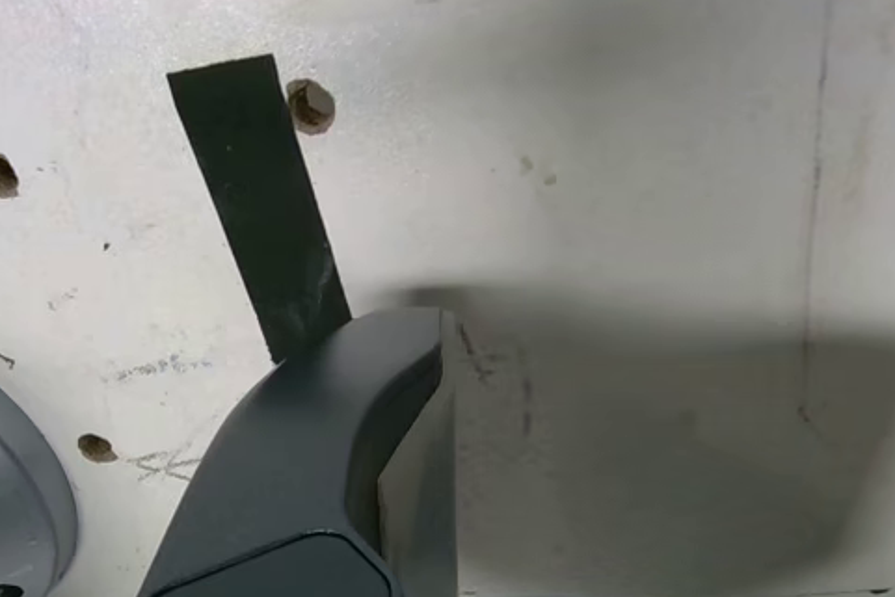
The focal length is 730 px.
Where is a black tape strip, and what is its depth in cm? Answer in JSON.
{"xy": [257, 203], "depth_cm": 13.6}
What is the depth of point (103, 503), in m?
0.183
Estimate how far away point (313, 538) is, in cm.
7.5
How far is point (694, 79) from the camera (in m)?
0.120
